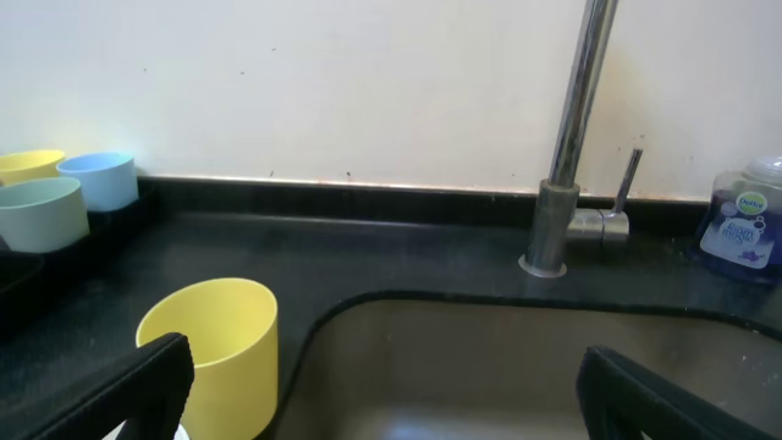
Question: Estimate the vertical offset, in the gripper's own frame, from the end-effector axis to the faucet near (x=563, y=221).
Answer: Down 4.1 inches.

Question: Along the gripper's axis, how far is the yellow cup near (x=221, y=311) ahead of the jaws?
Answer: 5.0 inches.

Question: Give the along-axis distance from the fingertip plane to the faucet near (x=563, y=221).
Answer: 10.5 inches.

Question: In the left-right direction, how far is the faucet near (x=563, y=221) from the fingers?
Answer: Right 6.4 inches.

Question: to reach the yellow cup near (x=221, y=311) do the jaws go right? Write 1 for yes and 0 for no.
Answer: 0

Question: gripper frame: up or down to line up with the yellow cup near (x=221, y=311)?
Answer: Down.

